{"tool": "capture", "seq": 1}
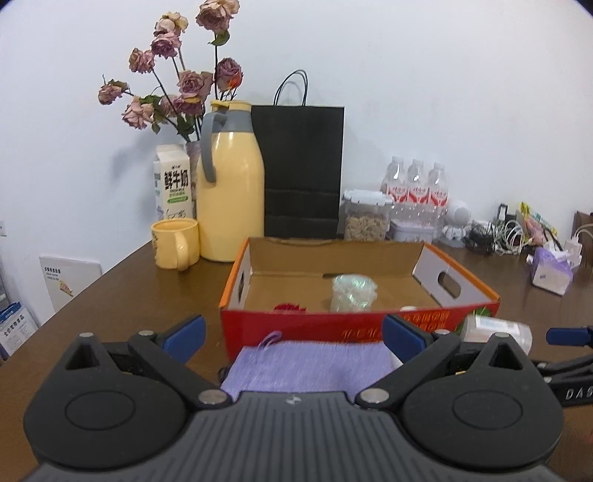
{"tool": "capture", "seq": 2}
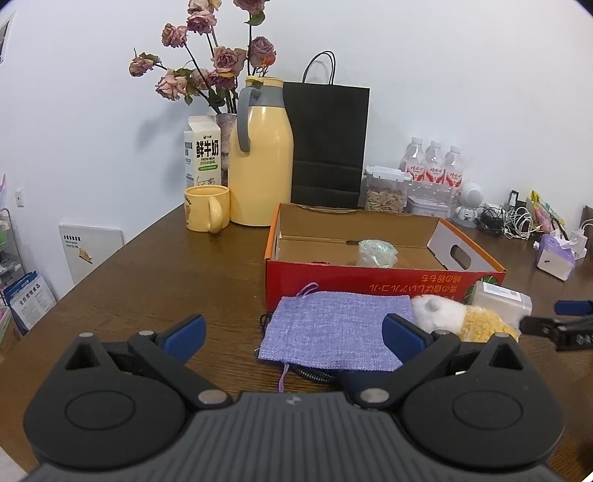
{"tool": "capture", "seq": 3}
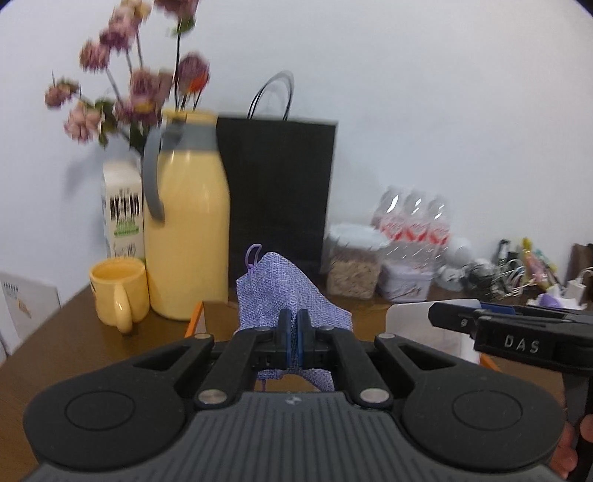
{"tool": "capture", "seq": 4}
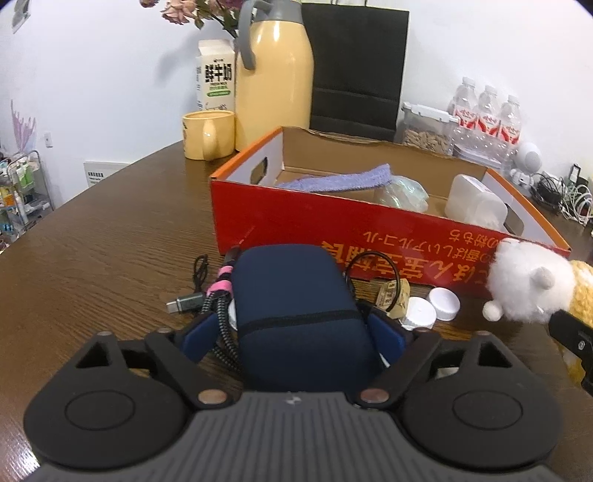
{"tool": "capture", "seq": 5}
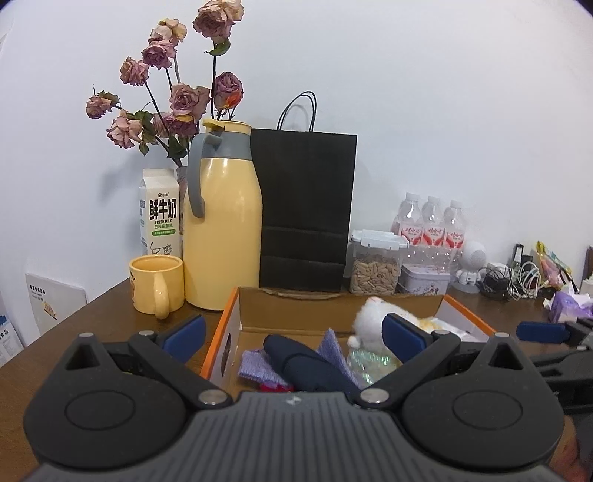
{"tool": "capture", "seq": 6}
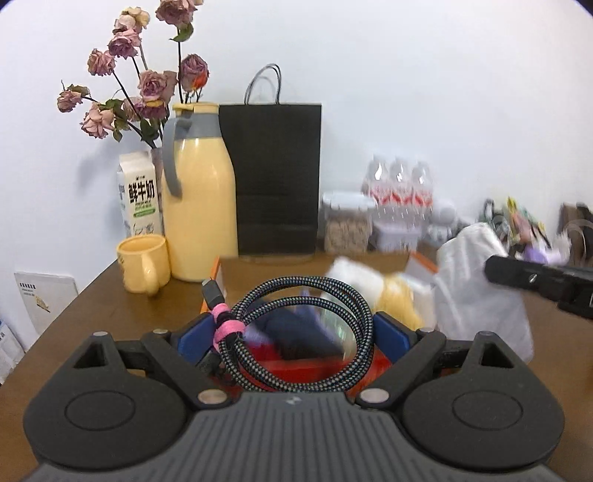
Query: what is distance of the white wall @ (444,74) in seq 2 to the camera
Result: I'd say 60.8 cm.
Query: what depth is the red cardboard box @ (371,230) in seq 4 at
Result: About 19.1 cm from the camera.
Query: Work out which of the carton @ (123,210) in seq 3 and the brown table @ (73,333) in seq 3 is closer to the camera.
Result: The brown table is closer to the camera.
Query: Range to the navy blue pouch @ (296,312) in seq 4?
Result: Depth: 13.2 cm.
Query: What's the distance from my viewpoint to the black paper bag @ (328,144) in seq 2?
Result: 63.8 cm or so.
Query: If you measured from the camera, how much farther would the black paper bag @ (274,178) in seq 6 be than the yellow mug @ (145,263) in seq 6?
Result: Around 18.0 cm deeper.
